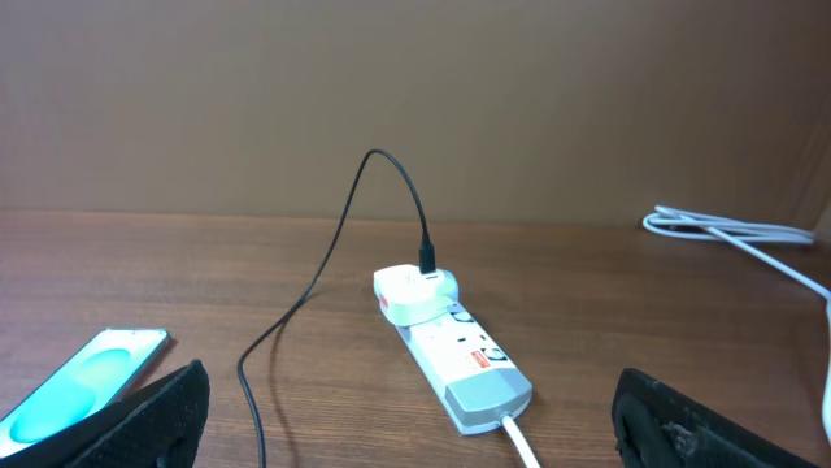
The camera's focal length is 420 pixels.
Question: Suppose the image is mirrored across its horizontal midline. Is the phone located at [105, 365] then right or left of centre?
Answer: left

Question: Which way in the image should the phone be dragged so it ends up nearer the power strip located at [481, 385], left or right?
Answer: right

